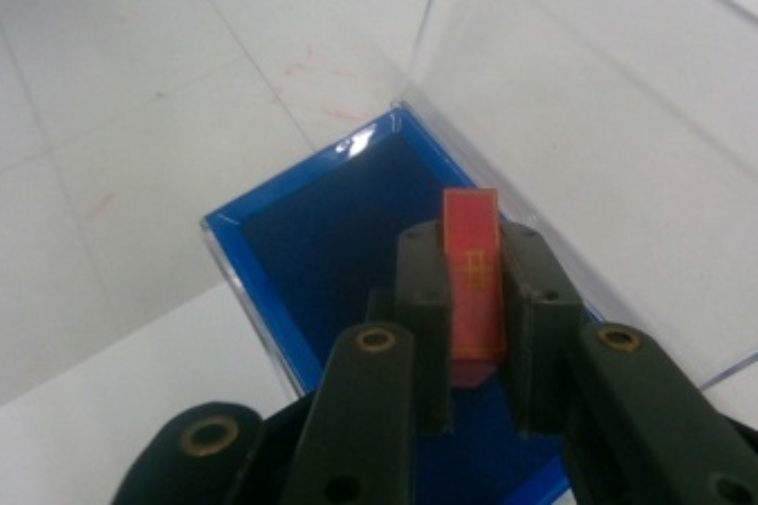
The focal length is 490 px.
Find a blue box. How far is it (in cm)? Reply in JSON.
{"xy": [319, 225], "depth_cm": 16.3}
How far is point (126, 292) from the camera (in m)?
0.172
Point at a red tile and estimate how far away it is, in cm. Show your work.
Pixel: (472, 270)
Edge pixels: (470, 188), (476, 384)
Size in the image = sqrt((476 - 470)^2 + (384 - 188)^2) = 196 px
True size ≈ 3.8 cm
Depth = focal length * true size / size in the image = 490 * 3.8 / 196 = 9.5 cm
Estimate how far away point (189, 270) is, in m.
0.175
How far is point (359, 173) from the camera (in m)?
0.171
